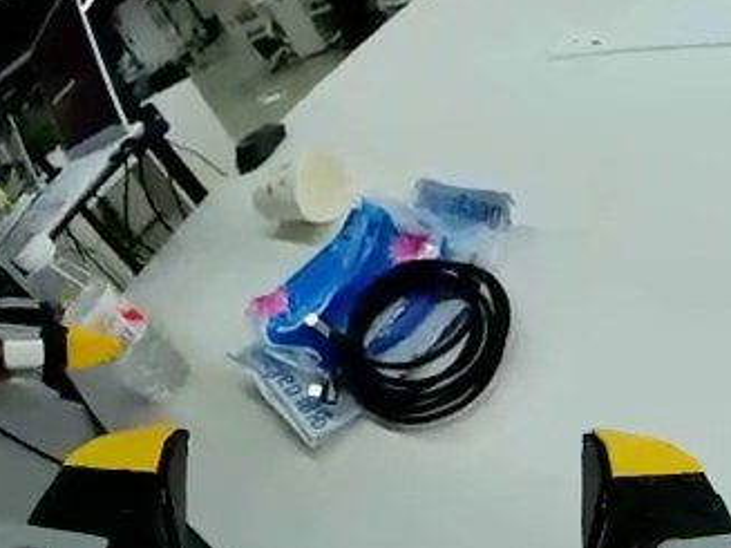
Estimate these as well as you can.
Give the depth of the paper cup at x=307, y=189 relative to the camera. 44.0 centimetres
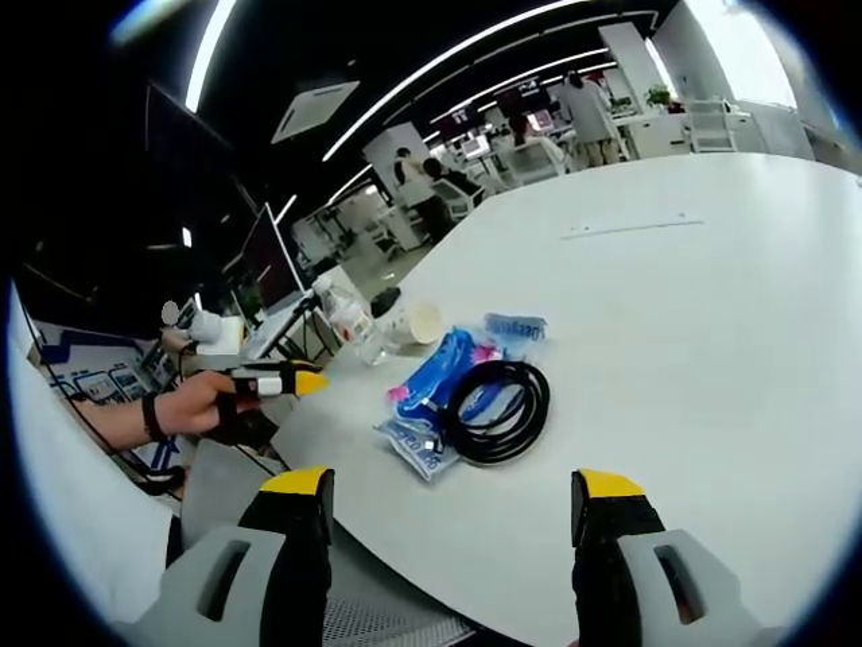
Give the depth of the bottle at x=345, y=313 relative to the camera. 43.5 centimetres
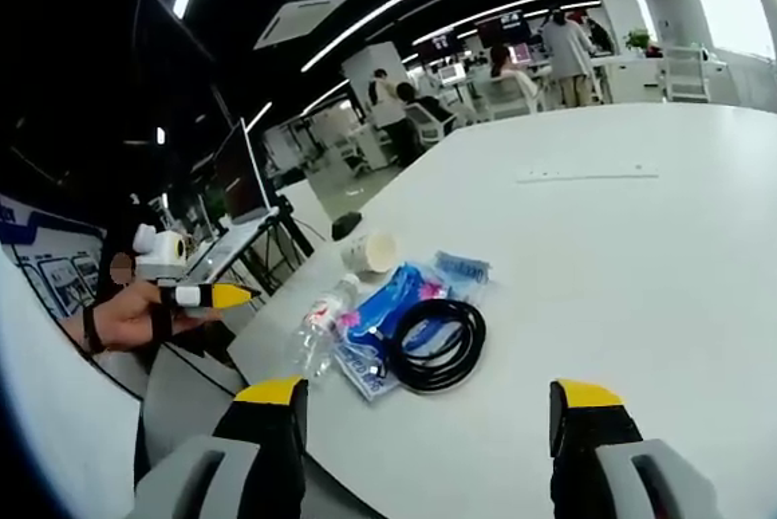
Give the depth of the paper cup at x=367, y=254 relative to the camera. 43.9 centimetres
